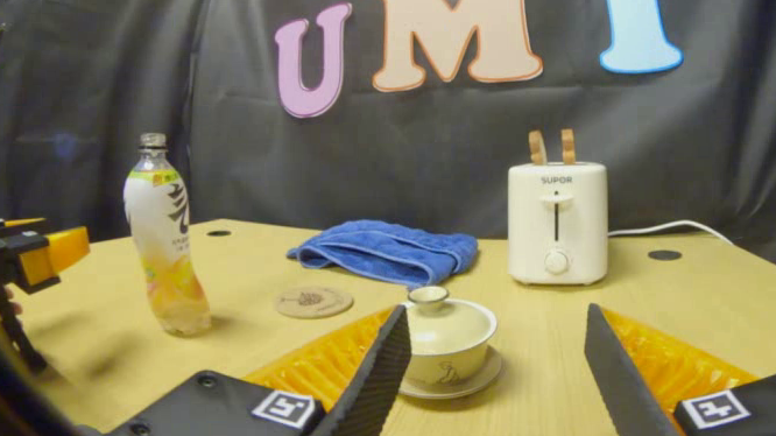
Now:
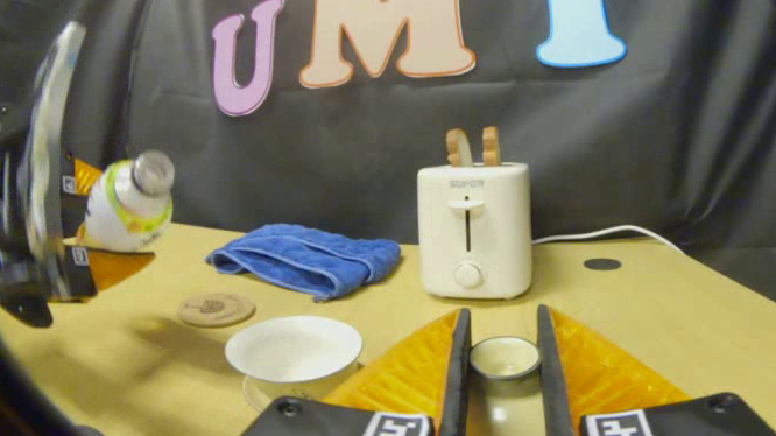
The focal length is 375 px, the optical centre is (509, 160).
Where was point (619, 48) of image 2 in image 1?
[676, 55]
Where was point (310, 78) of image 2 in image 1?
[383, 82]
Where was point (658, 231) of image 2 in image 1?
[713, 226]
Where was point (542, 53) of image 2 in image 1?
[605, 59]
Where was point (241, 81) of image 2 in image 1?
[309, 84]
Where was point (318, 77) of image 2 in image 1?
[391, 81]
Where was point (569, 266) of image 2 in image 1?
[635, 257]
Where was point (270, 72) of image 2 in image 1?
[340, 76]
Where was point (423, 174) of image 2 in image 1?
[514, 171]
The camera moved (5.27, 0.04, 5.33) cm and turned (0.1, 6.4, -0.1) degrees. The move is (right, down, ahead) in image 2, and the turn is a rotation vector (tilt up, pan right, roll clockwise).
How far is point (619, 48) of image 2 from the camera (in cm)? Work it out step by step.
Same point in image 1: (676, 55)
Lens distortion: too large to triangulate
Depth by eye ~ 66.2 cm
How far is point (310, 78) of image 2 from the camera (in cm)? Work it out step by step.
Same point in image 1: (383, 82)
Lens distortion: too large to triangulate
Depth by eye ~ 69.6 cm
